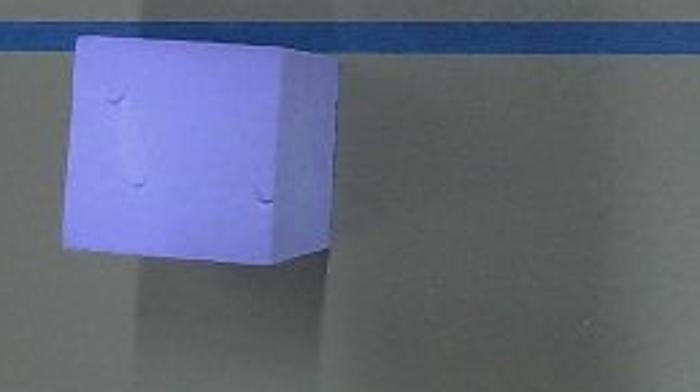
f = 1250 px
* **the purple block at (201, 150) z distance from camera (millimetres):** 346
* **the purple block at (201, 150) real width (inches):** 3.2
